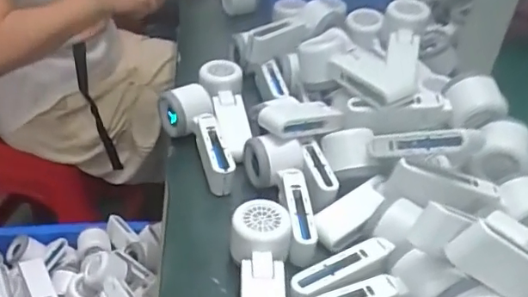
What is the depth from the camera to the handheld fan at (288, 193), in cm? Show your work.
Opposite edges: (274, 139), (294, 266)
Physical span across the line of sight ≈ 13.5 cm
Span in pixels = √((294 - 274)² + (266 - 139)²) = 129 px
Focal length ≈ 540 px
Distance = focal length × physical span / span in pixels = 540 × 13.5 / 129 = 56.5 cm
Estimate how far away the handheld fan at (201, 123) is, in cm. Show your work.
Opposite edges: (176, 88), (219, 196)
Physical span across the line of sight ≈ 13.9 cm
Span in pixels = √((219 - 176)² + (196 - 88)²) = 116 px
Distance = focal length × physical span / span in pixels = 540 × 13.9 / 116 = 64.7 cm
